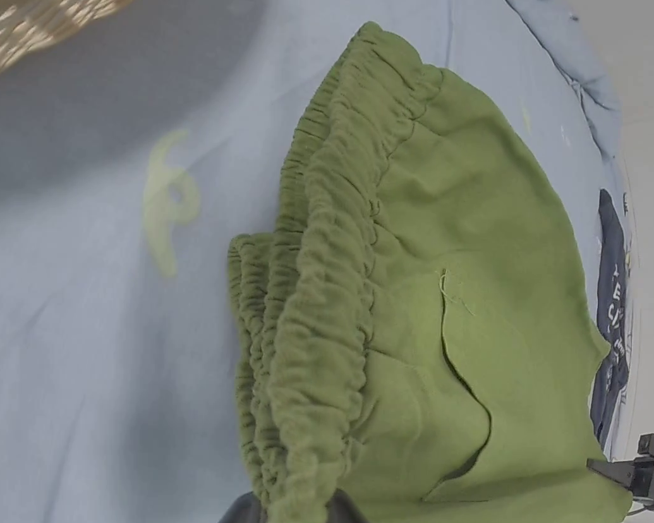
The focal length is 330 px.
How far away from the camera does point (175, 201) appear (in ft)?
0.365

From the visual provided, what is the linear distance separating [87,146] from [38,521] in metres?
0.131

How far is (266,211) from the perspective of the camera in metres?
0.133

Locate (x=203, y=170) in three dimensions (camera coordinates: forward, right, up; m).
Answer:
(0.119, -0.046, 0.036)

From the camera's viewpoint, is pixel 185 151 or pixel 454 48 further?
pixel 454 48

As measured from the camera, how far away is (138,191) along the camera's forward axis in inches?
4.08

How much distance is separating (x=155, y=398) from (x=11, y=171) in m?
0.092

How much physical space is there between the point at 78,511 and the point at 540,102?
61.7 centimetres

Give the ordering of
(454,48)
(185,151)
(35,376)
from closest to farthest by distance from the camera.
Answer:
1. (35,376)
2. (185,151)
3. (454,48)

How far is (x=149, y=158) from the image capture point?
0.108 m

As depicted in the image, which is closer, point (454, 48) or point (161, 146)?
point (161, 146)

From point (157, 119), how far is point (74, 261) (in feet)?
0.200

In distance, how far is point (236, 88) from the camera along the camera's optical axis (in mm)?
133

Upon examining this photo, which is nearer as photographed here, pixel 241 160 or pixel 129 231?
pixel 129 231

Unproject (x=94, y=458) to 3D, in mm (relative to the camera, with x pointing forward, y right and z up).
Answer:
(78, -76, -62)

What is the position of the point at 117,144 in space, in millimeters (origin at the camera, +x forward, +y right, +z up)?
(101, -72, 45)

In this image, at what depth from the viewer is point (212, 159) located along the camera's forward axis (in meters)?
0.122

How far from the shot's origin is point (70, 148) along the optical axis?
3.59 inches

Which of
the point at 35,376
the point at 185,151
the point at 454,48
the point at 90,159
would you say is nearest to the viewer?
the point at 35,376

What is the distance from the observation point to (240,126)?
132 millimetres

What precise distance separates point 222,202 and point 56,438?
0.102 metres

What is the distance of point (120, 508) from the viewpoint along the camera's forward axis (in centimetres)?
7.8
